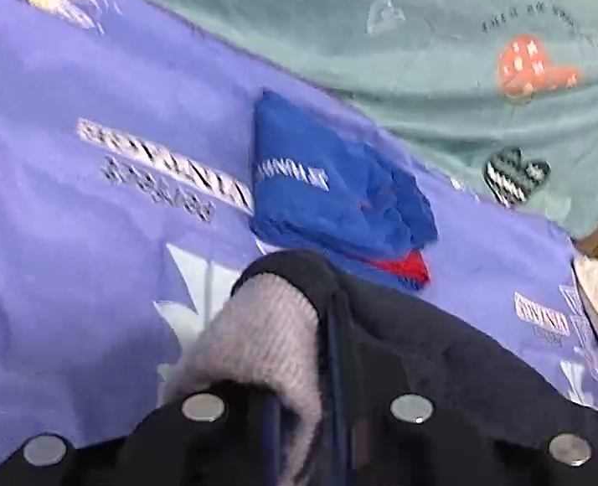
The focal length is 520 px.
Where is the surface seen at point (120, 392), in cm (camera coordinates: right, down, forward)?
(-11.3, 9.8, 30.7)

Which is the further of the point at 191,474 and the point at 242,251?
the point at 242,251

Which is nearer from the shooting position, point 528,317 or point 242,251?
point 242,251

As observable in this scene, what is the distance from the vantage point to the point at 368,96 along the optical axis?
2.219ft

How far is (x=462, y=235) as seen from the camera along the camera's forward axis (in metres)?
0.697

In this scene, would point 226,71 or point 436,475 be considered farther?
point 226,71

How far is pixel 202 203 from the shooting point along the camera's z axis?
436 millimetres

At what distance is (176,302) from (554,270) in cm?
71.7

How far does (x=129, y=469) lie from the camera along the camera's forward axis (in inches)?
2.72

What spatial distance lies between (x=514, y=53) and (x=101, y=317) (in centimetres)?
64.6

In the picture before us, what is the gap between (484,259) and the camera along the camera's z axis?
0.704 meters

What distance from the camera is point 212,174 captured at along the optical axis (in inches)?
18.27

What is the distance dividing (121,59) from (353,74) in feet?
1.020

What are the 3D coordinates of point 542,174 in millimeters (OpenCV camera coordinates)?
(458, -119, 890)

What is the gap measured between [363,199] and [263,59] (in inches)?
8.86

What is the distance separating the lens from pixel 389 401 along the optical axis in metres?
0.089

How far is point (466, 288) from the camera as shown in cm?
64.0

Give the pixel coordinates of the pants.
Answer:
[430, 358]
